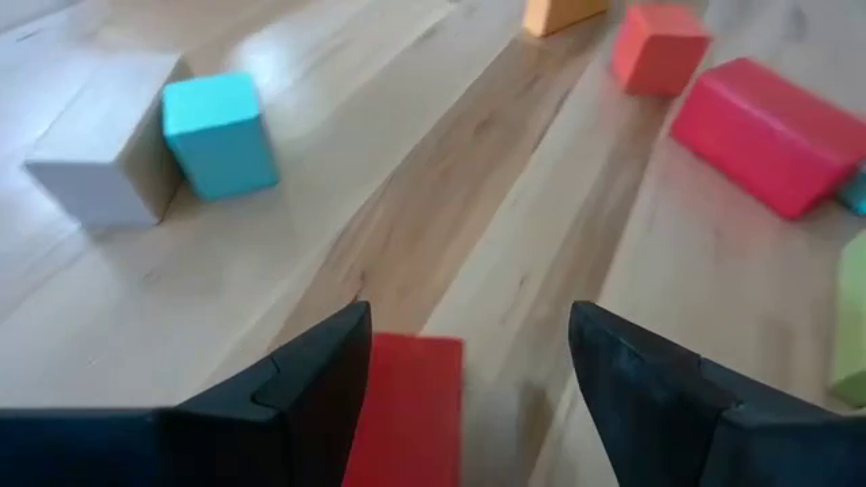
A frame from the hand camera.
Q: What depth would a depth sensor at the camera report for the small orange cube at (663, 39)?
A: ~7.6 inches.
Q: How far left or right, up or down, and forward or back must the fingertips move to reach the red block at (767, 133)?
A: Right: 4.4 inches, up: 1.6 inches and forward: 2.7 inches.
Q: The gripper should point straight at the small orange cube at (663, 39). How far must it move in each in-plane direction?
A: Right: 3.6 inches and up: 3.0 inches.
